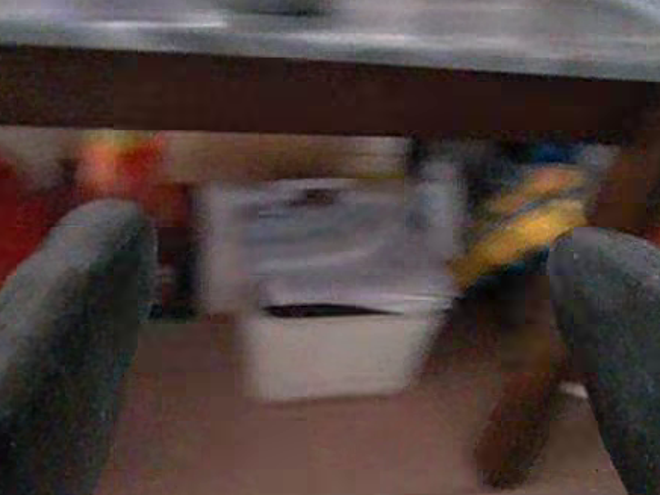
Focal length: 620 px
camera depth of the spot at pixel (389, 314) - 101.6cm
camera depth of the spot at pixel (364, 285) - 97.9cm
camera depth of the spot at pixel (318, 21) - 49.9cm
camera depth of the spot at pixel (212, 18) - 45.6cm
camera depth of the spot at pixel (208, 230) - 109.1cm
